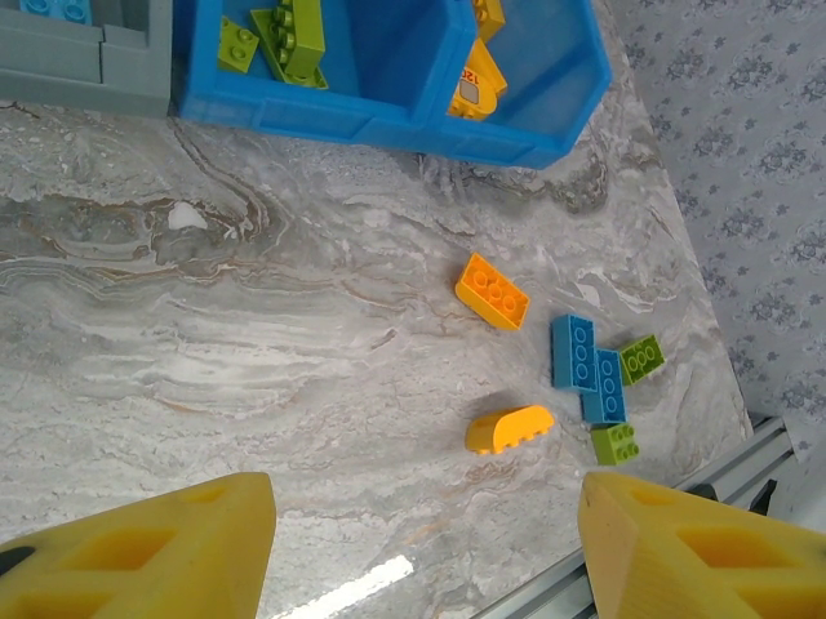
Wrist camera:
Question: Is the small orange arched plastic brick @ <497, 431> currently to the right of your hand? Format: JSON
Answer: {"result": true}

Question: Toward which side of the picture must the blue brick @ <572, 332> be pushed to come into line with the gripper? Format: JSON
Answer: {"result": "left"}

Question: Image-space vertical direction needed to move the blue brick @ <572, 332> onto the small orange arched plastic brick @ <497, 431>: up or down? Format: JSON
Answer: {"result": "down"}

Question: Suppose the gripper extends 40 cm forward. Do the fingertips end up beyond the point level with the blue brick @ <572, 332>? Format: JSON
Answer: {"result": true}

